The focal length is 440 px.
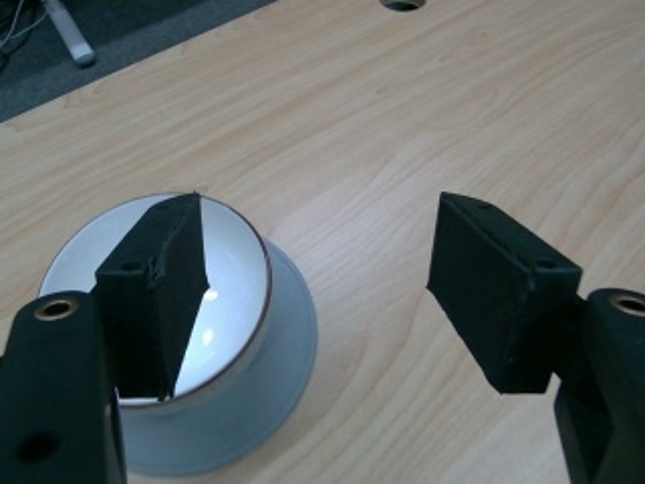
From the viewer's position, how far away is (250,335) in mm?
189

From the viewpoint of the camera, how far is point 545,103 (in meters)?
0.381

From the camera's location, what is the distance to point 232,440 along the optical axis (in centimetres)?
23.2

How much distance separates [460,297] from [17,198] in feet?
1.179

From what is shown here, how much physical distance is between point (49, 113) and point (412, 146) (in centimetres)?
32.4

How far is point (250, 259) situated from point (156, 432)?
0.113 m

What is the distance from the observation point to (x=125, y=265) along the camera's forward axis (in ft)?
0.246

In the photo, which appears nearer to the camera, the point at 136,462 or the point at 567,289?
the point at 567,289

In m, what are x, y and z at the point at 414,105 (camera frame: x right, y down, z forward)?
(0.078, -0.117, 0.382)

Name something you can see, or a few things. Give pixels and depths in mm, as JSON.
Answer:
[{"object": "bowl", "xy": [234, 263], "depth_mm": 205}]

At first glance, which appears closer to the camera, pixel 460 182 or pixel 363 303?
pixel 363 303

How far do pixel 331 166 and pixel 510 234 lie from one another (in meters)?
0.264

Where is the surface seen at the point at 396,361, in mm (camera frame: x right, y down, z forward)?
(43, 70, 260)

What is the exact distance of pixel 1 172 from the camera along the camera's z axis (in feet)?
1.127

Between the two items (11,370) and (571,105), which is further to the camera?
(571,105)

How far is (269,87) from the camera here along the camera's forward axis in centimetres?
39.6

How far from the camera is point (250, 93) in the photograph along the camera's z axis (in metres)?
0.392

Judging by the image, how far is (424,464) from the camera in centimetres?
23.1
